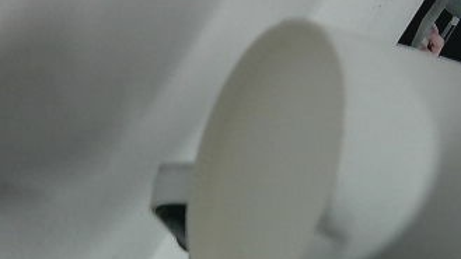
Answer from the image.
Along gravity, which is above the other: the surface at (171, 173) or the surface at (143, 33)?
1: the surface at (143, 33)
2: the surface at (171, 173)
2
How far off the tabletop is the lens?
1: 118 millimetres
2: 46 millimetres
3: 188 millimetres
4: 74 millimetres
4
